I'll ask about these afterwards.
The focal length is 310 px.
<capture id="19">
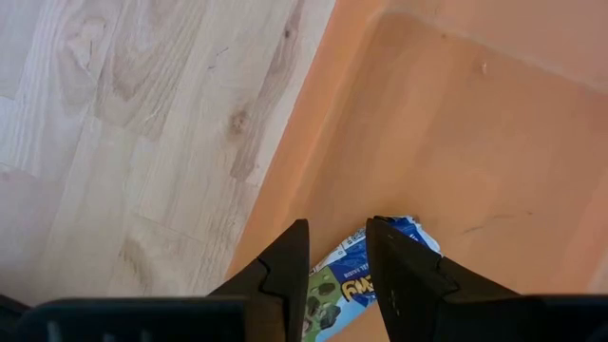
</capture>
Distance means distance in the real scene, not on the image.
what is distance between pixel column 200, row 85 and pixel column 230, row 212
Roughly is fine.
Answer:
approximately 75 millimeters
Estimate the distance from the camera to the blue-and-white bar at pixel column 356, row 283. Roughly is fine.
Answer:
approximately 155 millimeters
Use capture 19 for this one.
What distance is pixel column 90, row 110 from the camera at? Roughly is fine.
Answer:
approximately 184 millimeters
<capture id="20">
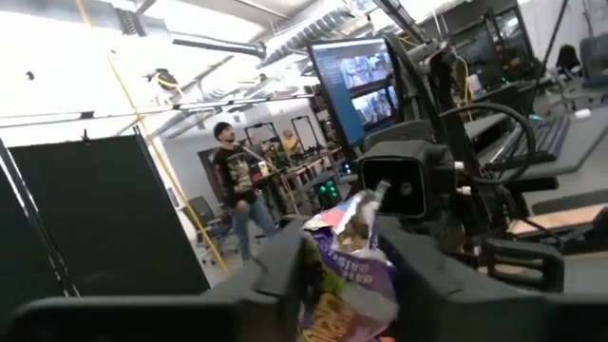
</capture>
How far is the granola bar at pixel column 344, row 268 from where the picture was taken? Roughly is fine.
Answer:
approximately 88 millimeters
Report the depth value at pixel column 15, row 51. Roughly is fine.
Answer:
approximately 2677 millimeters
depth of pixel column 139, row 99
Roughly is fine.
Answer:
approximately 3987 millimeters
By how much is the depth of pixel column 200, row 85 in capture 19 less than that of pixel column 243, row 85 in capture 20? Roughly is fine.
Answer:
5129 millimeters
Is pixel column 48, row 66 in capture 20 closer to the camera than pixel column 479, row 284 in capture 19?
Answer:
no
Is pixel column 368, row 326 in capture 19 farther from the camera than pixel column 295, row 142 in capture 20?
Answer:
no
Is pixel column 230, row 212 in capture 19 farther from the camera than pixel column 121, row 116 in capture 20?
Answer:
no
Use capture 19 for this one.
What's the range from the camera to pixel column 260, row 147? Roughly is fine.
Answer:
approximately 177 millimeters
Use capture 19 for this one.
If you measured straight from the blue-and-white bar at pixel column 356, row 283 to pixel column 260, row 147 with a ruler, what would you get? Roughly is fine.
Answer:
approximately 90 millimeters
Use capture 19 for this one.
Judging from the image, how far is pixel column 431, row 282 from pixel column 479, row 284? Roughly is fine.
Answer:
approximately 9 millimeters
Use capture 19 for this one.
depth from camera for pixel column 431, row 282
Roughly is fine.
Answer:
approximately 63 millimeters
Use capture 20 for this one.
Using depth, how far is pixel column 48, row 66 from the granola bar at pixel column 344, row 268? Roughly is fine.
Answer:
approximately 4020 millimeters
